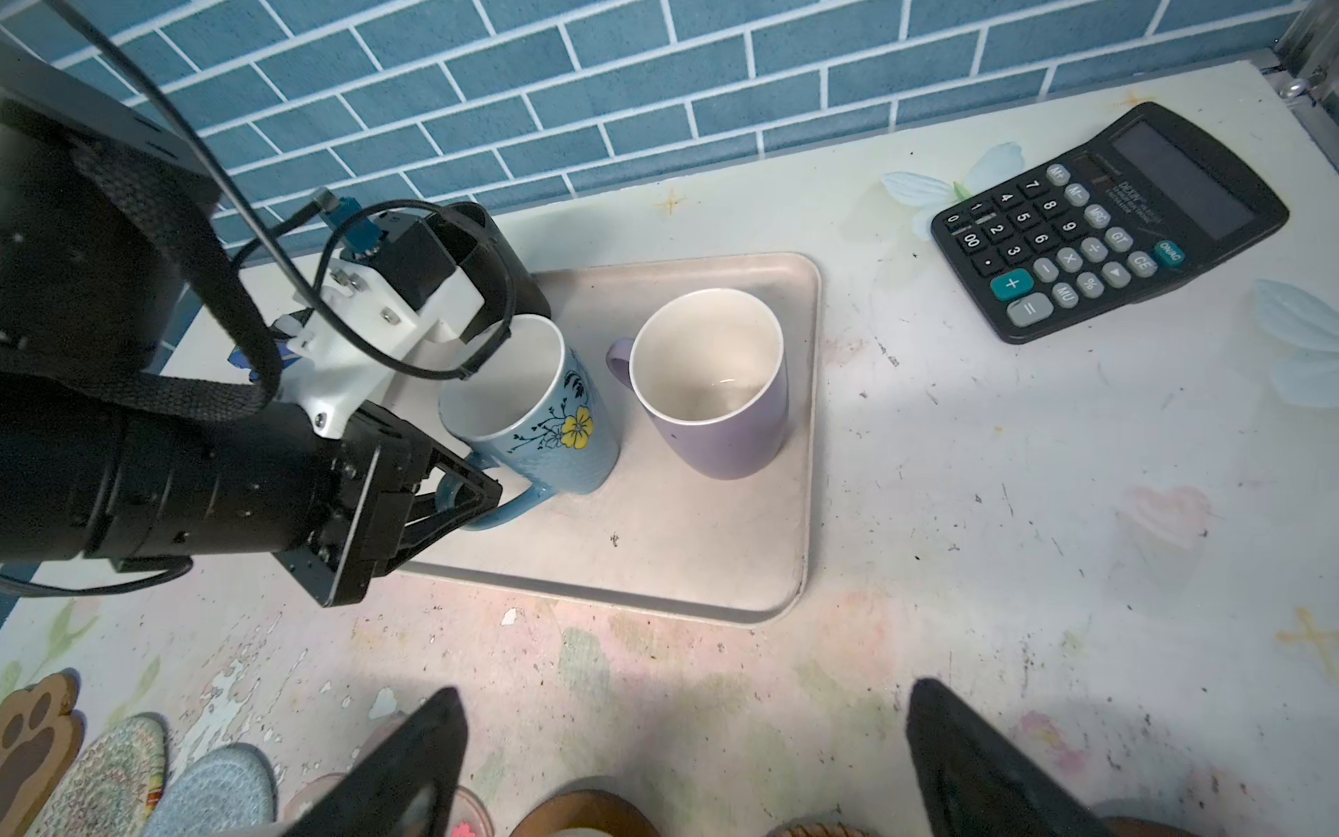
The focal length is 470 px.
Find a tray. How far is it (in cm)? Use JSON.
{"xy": [676, 542], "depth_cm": 31.2}
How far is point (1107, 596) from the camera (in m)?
0.242
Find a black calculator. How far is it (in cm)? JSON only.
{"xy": [1104, 228], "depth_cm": 30.6}
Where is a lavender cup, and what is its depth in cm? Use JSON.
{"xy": [704, 358], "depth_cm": 32.8}
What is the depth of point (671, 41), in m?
0.413
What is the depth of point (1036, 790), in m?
0.066
